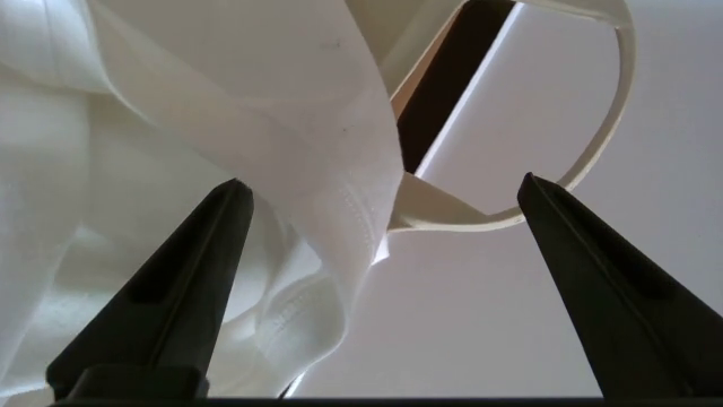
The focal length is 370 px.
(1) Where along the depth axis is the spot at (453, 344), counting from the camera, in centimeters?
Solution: 53.6 centimeters
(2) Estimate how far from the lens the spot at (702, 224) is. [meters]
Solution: 0.407 meters
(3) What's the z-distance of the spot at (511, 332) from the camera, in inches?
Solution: 19.5 inches
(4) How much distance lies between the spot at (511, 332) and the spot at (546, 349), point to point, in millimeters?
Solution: 46 millimeters
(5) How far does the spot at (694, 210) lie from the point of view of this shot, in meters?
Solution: 0.414 meters
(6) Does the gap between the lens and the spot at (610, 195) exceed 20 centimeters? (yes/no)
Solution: yes
